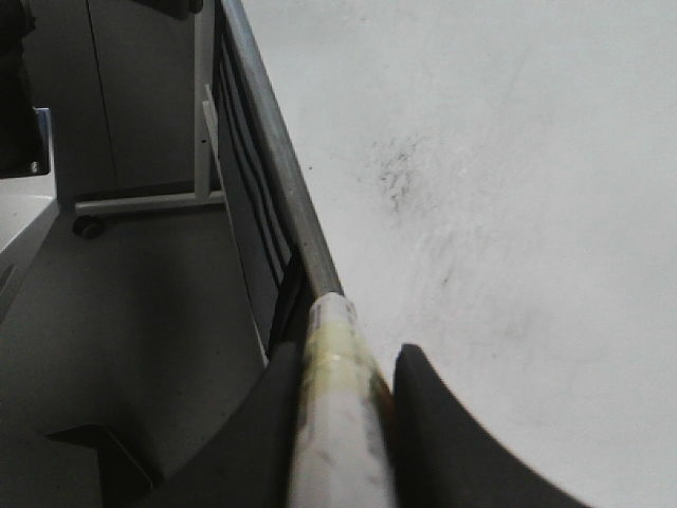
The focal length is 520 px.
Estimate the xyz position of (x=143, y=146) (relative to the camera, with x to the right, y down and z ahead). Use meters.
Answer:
(-0.447, -0.216, 1.170)

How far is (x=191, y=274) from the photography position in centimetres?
132.3

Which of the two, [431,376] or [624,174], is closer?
[431,376]

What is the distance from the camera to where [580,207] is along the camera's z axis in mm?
266

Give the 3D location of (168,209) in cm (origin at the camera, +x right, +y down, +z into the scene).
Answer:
(-46.6, -9.1, 139.5)

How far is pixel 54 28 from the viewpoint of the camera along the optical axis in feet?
2.852

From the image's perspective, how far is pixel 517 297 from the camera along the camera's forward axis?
270 mm

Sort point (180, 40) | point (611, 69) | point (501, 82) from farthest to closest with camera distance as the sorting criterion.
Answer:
point (180, 40) → point (501, 82) → point (611, 69)

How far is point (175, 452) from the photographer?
109.5cm

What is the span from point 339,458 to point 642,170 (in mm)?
240

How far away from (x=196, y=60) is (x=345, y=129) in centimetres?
72.4

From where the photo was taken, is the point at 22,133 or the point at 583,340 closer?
the point at 583,340

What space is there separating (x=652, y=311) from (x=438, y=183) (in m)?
0.133

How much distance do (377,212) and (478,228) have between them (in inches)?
2.76

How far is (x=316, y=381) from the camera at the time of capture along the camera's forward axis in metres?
0.098

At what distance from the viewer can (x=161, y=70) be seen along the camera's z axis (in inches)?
39.60

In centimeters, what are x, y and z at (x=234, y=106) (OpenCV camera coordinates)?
(-14.3, -18.0, 68.4)

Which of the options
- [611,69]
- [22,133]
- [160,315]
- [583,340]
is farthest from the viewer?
[160,315]

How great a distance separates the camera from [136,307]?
125.7 cm

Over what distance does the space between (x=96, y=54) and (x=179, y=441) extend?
2.578 ft

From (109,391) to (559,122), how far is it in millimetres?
1133

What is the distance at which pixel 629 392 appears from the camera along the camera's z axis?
231 mm
